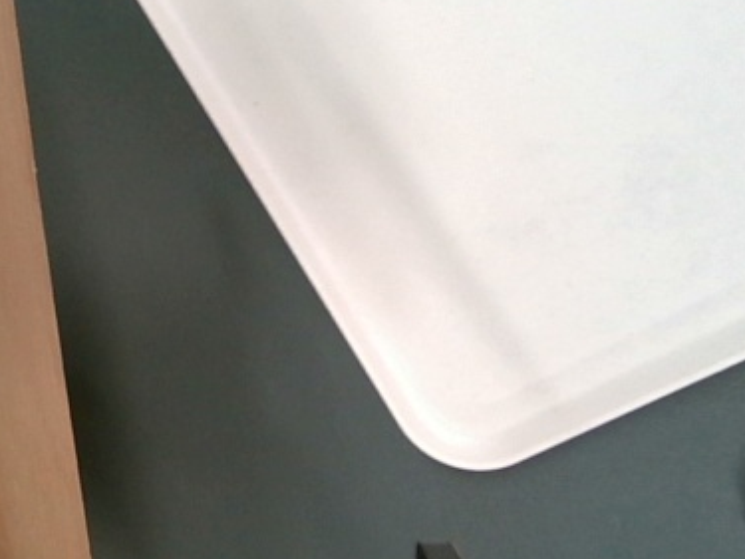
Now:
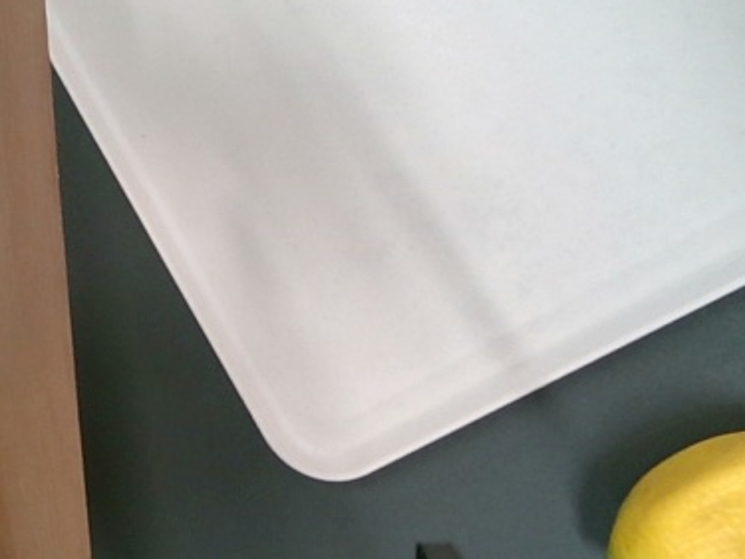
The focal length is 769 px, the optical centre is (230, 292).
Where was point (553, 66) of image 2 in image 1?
[736, 28]
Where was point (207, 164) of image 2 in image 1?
[333, 138]
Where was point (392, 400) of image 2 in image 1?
[540, 387]
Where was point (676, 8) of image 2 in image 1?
out of view
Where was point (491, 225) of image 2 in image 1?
[658, 202]
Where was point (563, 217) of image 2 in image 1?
[741, 193]
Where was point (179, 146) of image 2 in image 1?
[301, 118]
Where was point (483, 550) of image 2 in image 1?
[638, 540]
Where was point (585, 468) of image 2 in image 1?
out of view
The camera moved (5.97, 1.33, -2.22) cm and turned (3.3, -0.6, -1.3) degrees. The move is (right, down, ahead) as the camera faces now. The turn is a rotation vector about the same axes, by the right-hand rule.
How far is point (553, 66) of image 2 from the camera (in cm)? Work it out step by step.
In image 1: (736, 28)
Lens distortion: small
Without the rotation = (736, 28) rotated by (-3.3, 0.6, 1.3) degrees = (744, 86)
Shift in x = 744 - 553 = 191 px
Pixels from centre = 744 - 230 = 514 px
Depth = (focal length * move right - pixels from centre * move ahead) / shift = (769 * 5.97 - 514 * (-2.22)) / 191 = (4590.93 - (-1141.08)) / 191 = 5732.01 / 191 = 30.0 cm
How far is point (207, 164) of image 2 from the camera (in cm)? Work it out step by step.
In image 1: (333, 138)
Lens distortion: small
Without the rotation = (333, 138) rotated by (-3.3, 0.6, 1.3) degrees = (343, 186)
Shift in x = 343 - 207 = 136 px
Pixels from centre = 343 - 230 = 113 px
Depth = (focal length * move right - pixels from centre * move ahead) / shift = (769 * 5.97 - 113 * (-2.22)) / 136 = (4590.93 - (-250.86)) / 136 = 4841.79 / 136 = 35.6 cm
